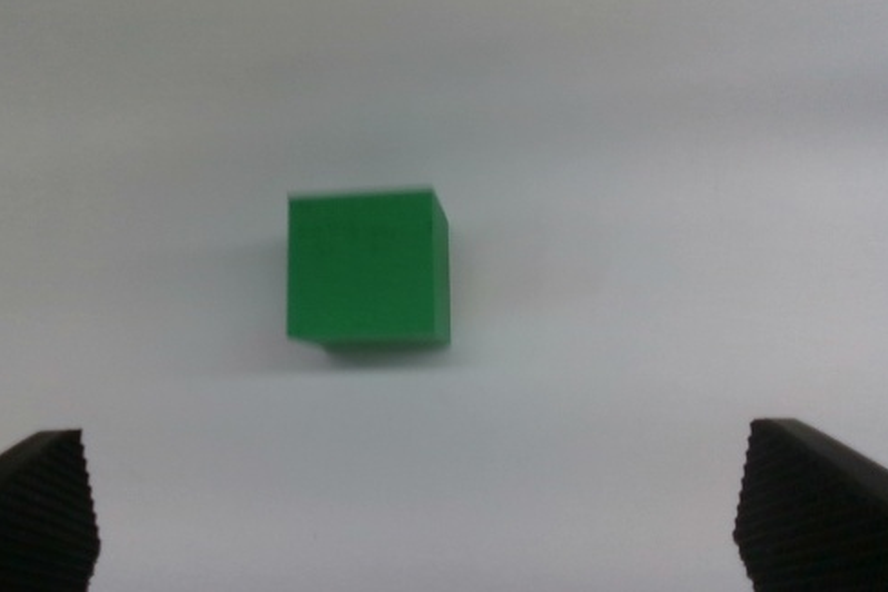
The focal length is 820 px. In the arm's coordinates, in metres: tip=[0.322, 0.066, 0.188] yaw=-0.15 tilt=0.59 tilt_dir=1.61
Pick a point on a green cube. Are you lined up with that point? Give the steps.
Green cube: pixel (365, 236)
Where the gripper would land: (468, 471)
Error right in the picture ≈ -0.029 m
Error up in the picture ≈ 0.073 m
Picture right, in the arm's axes = (cos(yaw), sin(yaw)) = (cos(-0.15), sin(-0.15)) = (0.989, -0.149)
Picture up, in the arm's axes = (-sin(yaw), cos(yaw)) = (0.149, 0.989)
Move = error right × picture right + error up × picture up = -0.029 × (0.989, -0.149) + 0.073 × (0.149, 0.989) = (-0.018, 0.077) m
Target = tip + move = (0.322, 0.066) + (-0.018, 0.077) = (0.304, 0.143) m
Distance to move = √((-0.018)² + 0.077²) = 0.079 m
Lined up (within 0.02 m)? 0.079 ≥ 0.02, so no
